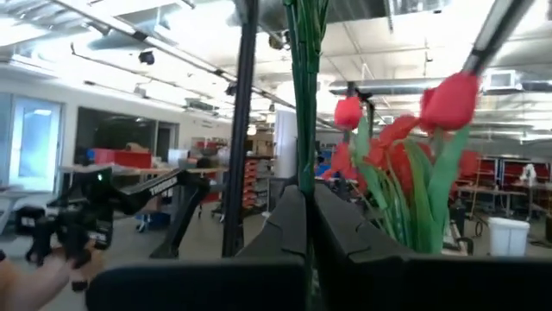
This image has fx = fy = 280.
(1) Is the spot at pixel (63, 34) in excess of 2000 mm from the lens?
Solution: yes
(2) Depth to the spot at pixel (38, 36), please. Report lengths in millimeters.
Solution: 3735 mm
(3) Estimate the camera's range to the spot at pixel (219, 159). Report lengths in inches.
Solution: 194.5 in
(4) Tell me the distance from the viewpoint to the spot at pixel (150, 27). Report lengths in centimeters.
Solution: 310.0 cm
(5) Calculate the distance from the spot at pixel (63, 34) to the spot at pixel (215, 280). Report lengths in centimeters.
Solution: 486.0 cm
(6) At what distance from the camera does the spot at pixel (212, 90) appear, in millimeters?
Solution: 5506 mm
